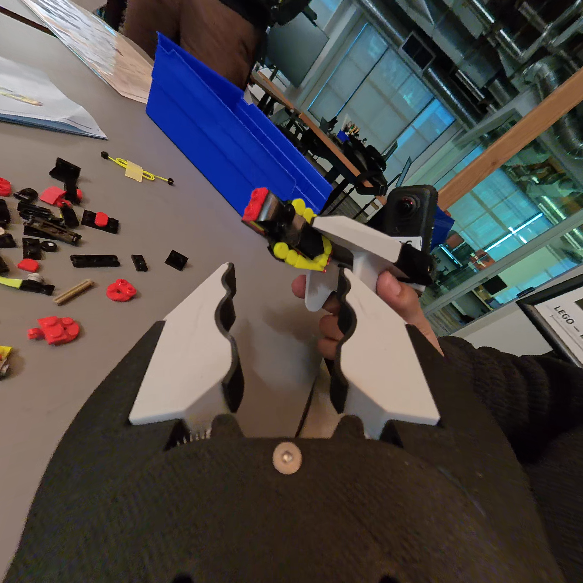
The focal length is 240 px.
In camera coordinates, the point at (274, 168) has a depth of 329 millimeters.
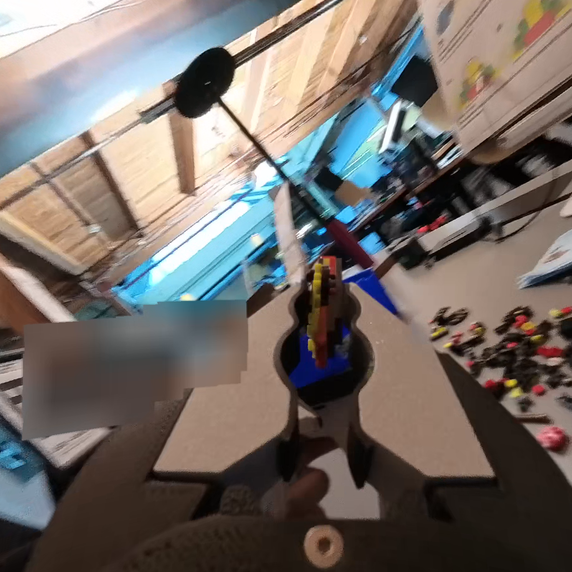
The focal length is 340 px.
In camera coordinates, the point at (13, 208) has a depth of 4181 millimeters.
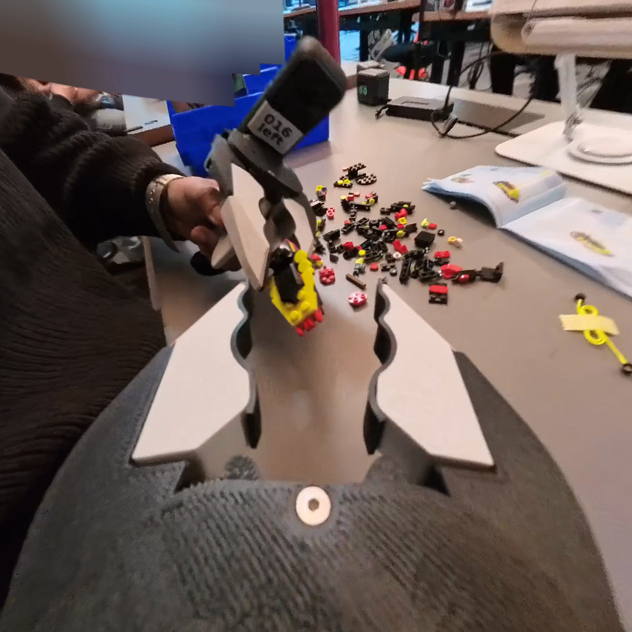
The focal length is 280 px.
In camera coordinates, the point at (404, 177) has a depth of 421 millimeters.
